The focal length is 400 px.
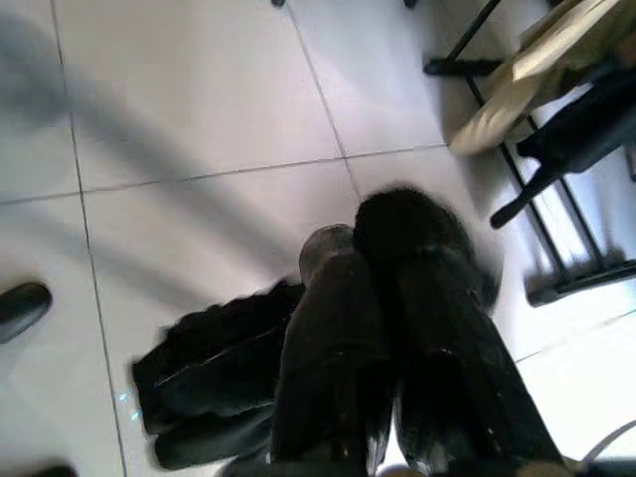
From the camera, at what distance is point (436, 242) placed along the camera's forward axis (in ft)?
0.245

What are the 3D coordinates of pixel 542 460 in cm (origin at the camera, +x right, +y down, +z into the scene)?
(3.4, 3.4, 5.8)

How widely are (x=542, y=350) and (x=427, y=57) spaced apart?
81.1 centimetres

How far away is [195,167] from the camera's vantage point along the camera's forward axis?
2.740 ft

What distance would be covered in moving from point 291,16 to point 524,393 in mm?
1119

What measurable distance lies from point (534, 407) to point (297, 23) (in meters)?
1.105

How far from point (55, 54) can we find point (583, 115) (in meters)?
1.138

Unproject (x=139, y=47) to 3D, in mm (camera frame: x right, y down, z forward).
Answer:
(-403, -420, 893)

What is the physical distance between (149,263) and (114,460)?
32.3 cm

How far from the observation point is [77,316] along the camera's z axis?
672 millimetres

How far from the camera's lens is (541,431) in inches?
2.45

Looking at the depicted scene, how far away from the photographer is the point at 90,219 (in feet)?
2.424

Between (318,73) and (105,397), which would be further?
(318,73)

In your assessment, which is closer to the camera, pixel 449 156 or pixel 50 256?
pixel 50 256

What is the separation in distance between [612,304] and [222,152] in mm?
1016

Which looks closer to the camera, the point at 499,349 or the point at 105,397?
the point at 499,349

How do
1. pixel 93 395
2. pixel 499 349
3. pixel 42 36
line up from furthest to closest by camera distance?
pixel 42 36 > pixel 93 395 > pixel 499 349

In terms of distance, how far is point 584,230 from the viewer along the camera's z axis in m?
1.021

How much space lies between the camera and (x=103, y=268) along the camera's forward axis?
2.325 ft

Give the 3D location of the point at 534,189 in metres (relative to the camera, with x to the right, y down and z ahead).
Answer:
(0.508, -0.096, 0.903)

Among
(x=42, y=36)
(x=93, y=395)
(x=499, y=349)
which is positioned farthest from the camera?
(x=42, y=36)

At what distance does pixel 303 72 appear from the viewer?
3.172 ft

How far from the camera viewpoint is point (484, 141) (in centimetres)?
100.8
